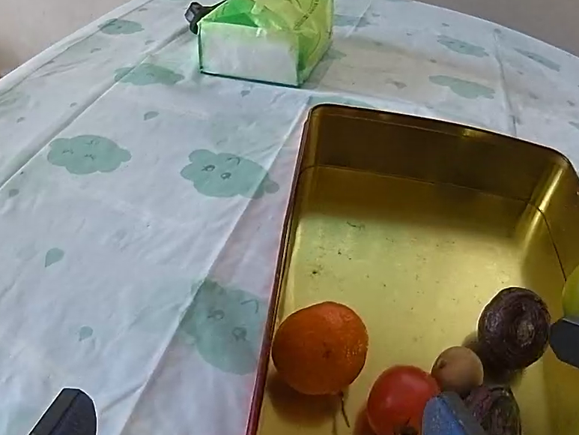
<question>With the gold tray near x=411, y=221 as the destination, does the orange near x=320, y=346 travel closer to the camera or farther from the camera?
A: closer
B: farther</question>
<answer>B</answer>
<question>Does the gold tray near x=411, y=221 have to move farther from or closer to the camera to get to the red tomato near x=403, y=390?
A: farther
B: closer</question>
<answer>B</answer>
<question>Toward which side of the frame must the orange near x=320, y=346 be moved to get to the dark wrinkled fruit near x=515, y=322? Choose left or right.
A: left
B: right</question>
<answer>B</answer>
<question>Would the red tomato near x=403, y=390 have to shift to the right or to the left to be centred horizontally in the shot?
A: right
B: left</question>
<answer>B</answer>
<question>Against the orange near x=320, y=346, is the gold tray near x=411, y=221 positioned right or left in this shot?
A: left
B: right</question>
<answer>B</answer>
<question>Is the orange near x=320, y=346 narrow enough for a parallel gripper with a 8 cm stroke?
A: No
B: Yes</question>
<answer>B</answer>
<question>To drag the dark wrinkled fruit near x=515, y=322 across to the red tomato near x=403, y=390, does it go up or down in the image?
A: down
B: up</question>
<answer>A</answer>
